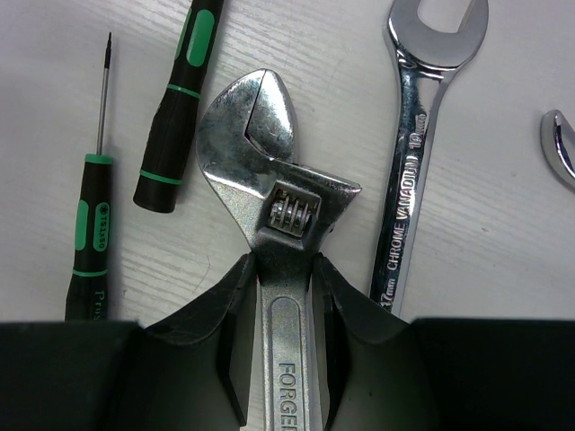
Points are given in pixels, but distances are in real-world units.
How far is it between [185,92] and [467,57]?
109 mm

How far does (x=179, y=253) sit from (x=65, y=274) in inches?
2.15

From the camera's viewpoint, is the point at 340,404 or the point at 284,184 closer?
the point at 340,404

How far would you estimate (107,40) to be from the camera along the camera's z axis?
0.470ft

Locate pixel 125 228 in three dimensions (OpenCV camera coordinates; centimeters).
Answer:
(-7.0, 0.6, 15.5)

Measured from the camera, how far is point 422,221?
0.493ft

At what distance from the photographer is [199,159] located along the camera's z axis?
5.37 inches

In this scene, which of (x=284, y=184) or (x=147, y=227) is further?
(x=147, y=227)

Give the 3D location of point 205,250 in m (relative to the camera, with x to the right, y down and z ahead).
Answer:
(-0.035, 0.016, 0.156)

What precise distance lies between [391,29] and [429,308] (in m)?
0.117

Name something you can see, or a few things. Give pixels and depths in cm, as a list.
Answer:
- silver adjustable wrench [256, 134]: 13.3 cm

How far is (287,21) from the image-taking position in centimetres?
13.9

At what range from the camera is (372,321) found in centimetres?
7.7

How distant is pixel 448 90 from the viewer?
0.141 meters

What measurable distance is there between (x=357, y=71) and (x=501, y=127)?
0.063 m

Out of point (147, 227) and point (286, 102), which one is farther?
point (147, 227)

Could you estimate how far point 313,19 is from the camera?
0.139 meters

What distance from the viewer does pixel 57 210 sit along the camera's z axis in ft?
0.509
